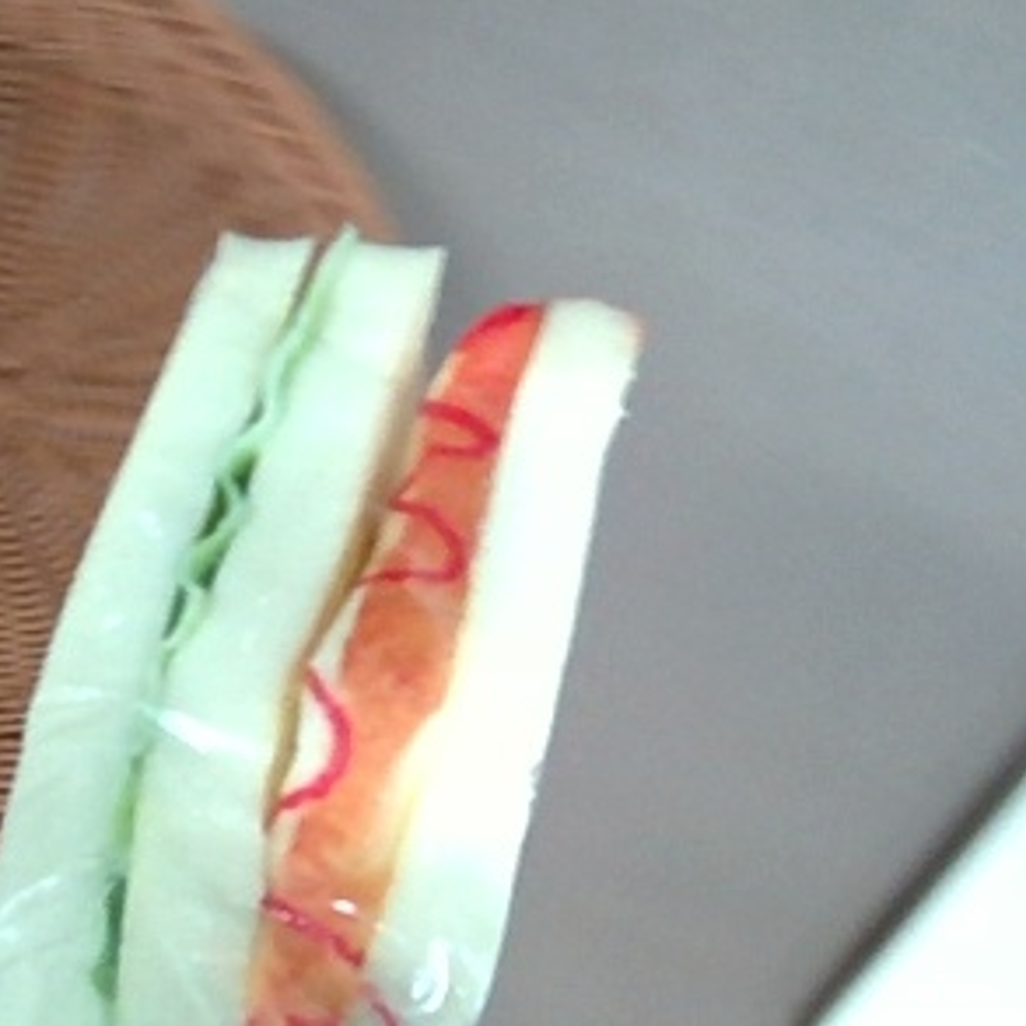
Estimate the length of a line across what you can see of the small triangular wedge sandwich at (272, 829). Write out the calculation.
Actual size ≈ 4.3 cm
Opposite edges: (20, 768), (510, 888)
Size in pixels = √((510 − 20)² + (888 − 768)²) = 504 px
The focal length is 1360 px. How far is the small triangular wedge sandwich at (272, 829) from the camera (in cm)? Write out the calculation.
Distance from the camera = focal length × actual size ÷ size in pixels = 1360 × 4.3 ÷ 504 = 11.6 cm
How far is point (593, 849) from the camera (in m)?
0.499
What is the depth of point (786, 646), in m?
0.470
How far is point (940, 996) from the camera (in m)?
0.512
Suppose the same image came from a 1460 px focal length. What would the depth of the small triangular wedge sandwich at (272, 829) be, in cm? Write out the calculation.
Distance from the camera = focal length × actual size ÷ size in pixels = 1460 × 4.3 ÷ 504 = 12.5 cm
